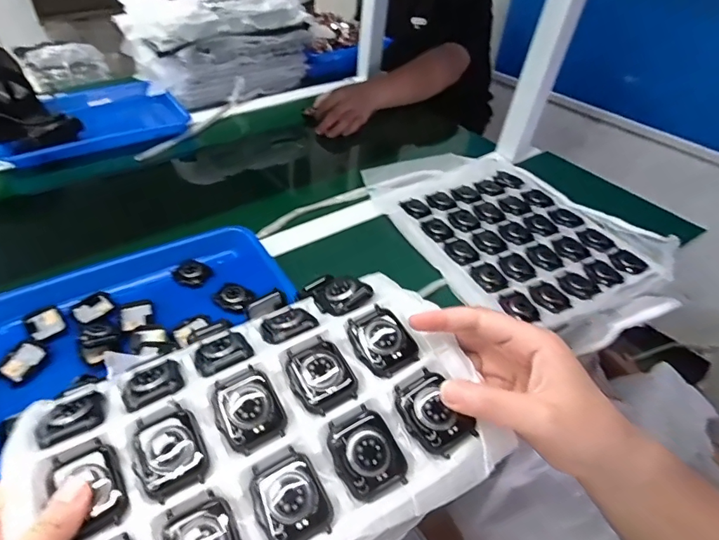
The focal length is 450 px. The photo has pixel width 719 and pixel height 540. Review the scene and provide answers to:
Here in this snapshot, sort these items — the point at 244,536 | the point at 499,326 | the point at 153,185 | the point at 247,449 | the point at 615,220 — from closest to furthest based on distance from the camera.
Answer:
the point at 244,536 → the point at 247,449 → the point at 499,326 → the point at 615,220 → the point at 153,185

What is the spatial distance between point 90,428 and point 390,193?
52.7 cm

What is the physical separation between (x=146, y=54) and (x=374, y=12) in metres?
0.469

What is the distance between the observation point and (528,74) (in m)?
0.689

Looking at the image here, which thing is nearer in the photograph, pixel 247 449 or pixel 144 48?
pixel 247 449

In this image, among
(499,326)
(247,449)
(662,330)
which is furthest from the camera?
(662,330)

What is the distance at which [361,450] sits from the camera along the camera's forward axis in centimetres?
25.4

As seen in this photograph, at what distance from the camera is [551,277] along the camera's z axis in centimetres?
57.1

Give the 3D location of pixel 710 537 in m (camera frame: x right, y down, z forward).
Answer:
(0.222, 0.170, 0.308)

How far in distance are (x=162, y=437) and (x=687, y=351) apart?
1.248 meters

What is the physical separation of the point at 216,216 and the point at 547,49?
1.458 metres

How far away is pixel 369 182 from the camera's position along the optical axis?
71.2cm

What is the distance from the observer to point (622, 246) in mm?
602

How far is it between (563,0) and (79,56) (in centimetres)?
192.8

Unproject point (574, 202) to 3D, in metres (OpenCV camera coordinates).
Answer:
(0.307, -0.097, 0.678)

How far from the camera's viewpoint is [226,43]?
849 millimetres

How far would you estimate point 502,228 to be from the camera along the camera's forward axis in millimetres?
625

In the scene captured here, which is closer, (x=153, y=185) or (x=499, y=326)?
(x=499, y=326)

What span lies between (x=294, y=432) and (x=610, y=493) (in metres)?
0.206

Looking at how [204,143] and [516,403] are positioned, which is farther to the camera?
[204,143]

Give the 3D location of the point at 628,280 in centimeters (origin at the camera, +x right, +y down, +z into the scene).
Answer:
(32.0, 1.3, 57.0)

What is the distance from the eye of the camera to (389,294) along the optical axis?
32.9 centimetres

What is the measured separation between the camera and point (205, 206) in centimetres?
179.6
